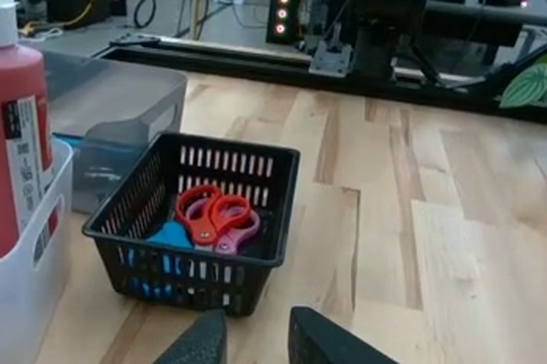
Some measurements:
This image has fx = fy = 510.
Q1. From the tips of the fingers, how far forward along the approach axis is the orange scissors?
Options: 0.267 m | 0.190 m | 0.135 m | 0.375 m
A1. 0.267 m

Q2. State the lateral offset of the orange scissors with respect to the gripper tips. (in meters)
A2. Left 0.010 m

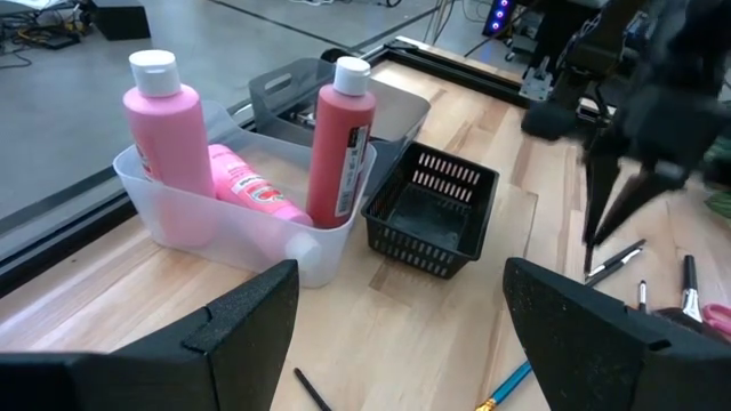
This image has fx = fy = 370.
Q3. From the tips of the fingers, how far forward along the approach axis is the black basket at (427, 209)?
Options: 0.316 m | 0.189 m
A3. 0.316 m

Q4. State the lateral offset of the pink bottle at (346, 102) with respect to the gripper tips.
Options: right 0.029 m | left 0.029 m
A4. left 0.029 m

